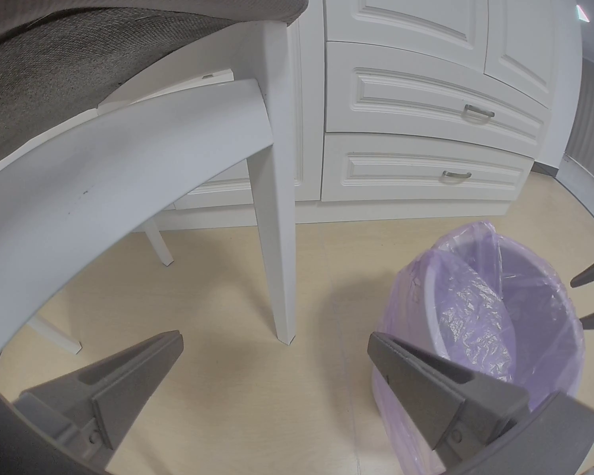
[INFO] the point at (384, 148) minus the point at (221, 58) depth (mm): 357
[INFO] the point at (255, 418) minus the point at (136, 182) depth (mm): 204
[INFO] the point at (436, 118) minus the point at (245, 89) depth (mm): 305
